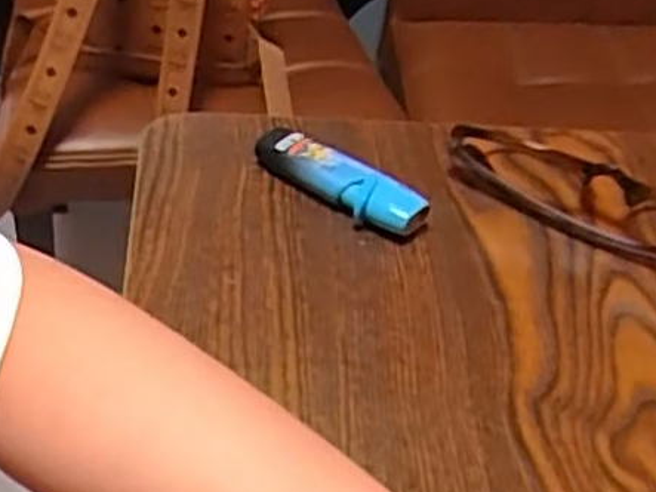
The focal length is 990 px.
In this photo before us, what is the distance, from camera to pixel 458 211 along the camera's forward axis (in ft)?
1.460

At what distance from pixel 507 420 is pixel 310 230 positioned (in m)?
0.122

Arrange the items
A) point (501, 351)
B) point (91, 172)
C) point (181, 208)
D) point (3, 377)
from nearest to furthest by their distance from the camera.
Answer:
point (3, 377) → point (501, 351) → point (181, 208) → point (91, 172)

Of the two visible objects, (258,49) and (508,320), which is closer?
(508,320)

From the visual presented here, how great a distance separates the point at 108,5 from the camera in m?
1.026

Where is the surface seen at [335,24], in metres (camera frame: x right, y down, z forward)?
(0.009, -0.287, 1.300)

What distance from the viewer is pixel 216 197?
429 mm

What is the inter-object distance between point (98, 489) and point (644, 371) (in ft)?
0.692

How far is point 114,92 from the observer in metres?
1.060

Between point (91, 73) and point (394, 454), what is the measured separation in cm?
83.0

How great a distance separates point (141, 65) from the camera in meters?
1.075

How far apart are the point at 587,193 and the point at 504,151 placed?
0.045m

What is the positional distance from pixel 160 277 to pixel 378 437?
10.9 centimetres

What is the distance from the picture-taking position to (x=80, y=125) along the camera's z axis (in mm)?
1016

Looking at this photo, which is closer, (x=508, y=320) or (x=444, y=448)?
(x=444, y=448)

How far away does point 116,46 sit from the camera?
3.502 ft

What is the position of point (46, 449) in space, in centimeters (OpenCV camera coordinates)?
(-7.8, 5.6, 26.8)

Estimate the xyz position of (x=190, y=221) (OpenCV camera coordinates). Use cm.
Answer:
(-5.8, -1.0, 41.5)

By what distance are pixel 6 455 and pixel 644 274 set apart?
26.8cm

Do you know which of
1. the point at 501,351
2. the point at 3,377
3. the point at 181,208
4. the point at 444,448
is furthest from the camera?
the point at 181,208

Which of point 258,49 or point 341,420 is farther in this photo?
point 258,49

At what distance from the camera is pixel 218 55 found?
1077 millimetres

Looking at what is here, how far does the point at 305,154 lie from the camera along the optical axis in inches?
17.28
